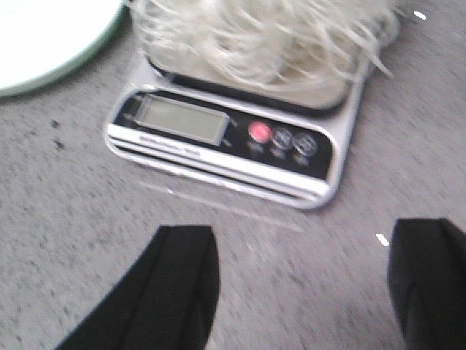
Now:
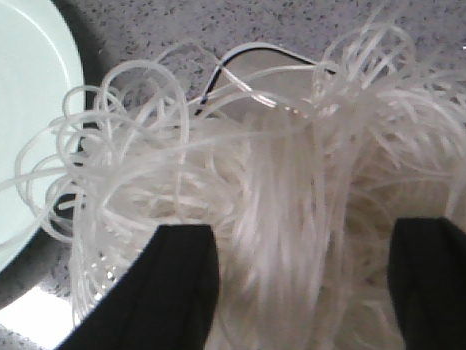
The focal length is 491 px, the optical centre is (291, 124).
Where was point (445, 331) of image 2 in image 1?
on the gripper
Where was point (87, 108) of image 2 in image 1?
out of view
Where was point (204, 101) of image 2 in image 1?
out of view
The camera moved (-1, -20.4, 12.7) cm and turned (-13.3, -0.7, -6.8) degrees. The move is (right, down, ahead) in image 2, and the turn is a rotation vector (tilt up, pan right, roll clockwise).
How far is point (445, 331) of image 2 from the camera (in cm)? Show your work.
Same point in image 1: it moves with the camera, so can't triangulate
Depth by eye ≈ 7.9 cm
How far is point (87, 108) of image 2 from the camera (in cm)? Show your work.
Same point in image 1: out of view, so can't triangulate
Depth by eye ≈ 23.5 cm
